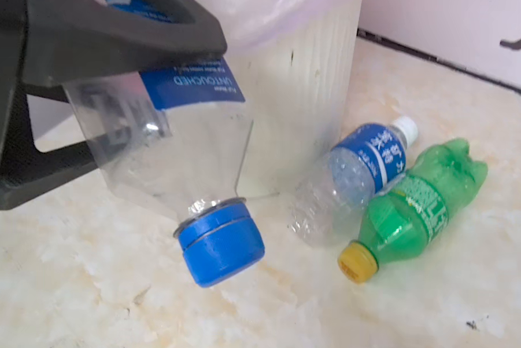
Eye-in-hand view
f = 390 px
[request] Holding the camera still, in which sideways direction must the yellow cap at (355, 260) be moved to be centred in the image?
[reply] left
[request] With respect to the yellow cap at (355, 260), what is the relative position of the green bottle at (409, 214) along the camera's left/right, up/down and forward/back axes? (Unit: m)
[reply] right: 0.045, up: 0.035, forward: 0.000
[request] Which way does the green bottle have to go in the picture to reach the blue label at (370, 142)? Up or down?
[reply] up
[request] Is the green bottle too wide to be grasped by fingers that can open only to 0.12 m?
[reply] No
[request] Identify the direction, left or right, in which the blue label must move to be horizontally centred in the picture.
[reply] left
